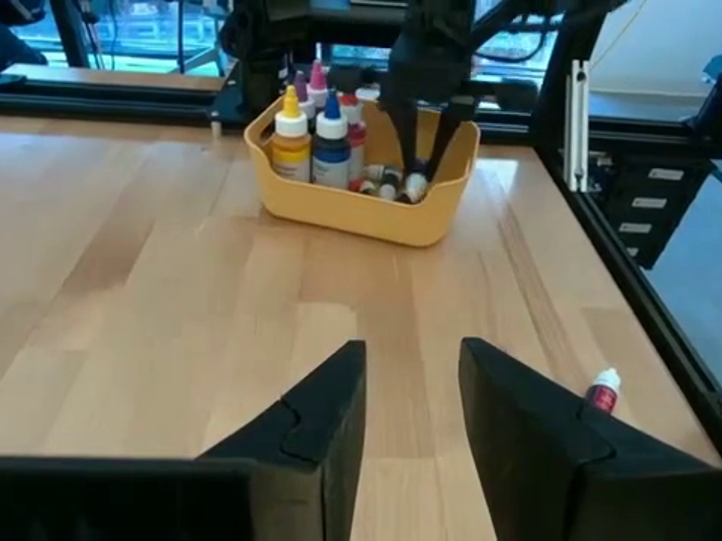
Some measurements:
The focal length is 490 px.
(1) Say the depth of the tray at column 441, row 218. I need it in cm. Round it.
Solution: roughly 43 cm
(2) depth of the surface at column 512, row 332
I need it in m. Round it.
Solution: roughly 0.39 m
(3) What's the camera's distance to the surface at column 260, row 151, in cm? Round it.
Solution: roughly 43 cm
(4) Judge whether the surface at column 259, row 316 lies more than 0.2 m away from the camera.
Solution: yes
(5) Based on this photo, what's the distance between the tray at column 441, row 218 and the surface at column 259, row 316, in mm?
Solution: roughly 177 mm
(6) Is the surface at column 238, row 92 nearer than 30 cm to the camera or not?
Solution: no
